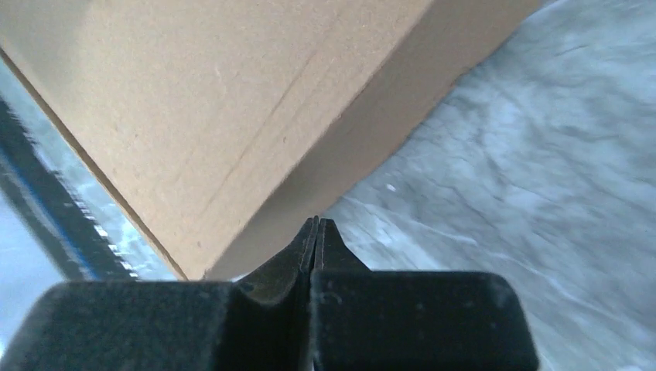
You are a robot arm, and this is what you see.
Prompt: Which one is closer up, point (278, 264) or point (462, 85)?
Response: point (278, 264)

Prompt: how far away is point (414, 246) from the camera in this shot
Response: 172 mm

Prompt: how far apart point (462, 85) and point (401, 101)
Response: 37 mm

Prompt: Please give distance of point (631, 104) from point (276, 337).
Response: 142 mm

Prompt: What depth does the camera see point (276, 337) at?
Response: 51 mm

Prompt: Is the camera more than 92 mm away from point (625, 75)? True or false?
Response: true

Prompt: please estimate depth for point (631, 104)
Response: 118 mm

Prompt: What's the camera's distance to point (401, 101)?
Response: 122 mm

